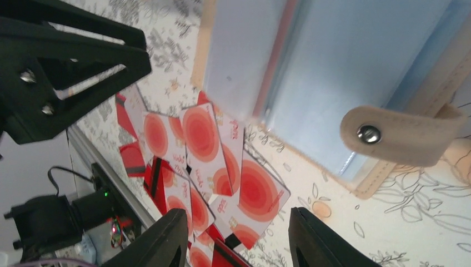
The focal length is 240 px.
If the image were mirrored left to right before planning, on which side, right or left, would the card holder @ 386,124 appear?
left
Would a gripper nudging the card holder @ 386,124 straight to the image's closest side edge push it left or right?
right
